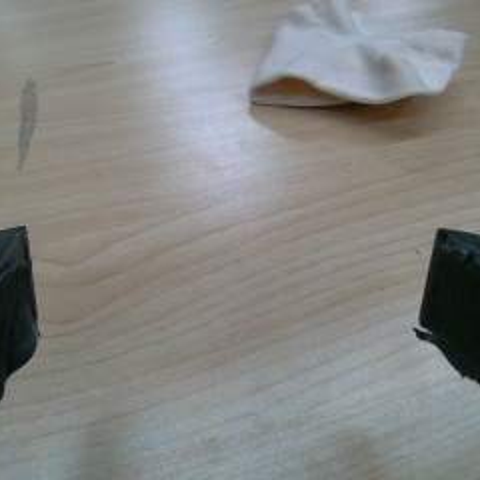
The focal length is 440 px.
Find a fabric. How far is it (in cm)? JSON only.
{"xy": [339, 61], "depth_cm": 21.2}
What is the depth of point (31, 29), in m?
0.317
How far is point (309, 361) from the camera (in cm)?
12.7
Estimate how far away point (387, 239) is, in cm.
15.7
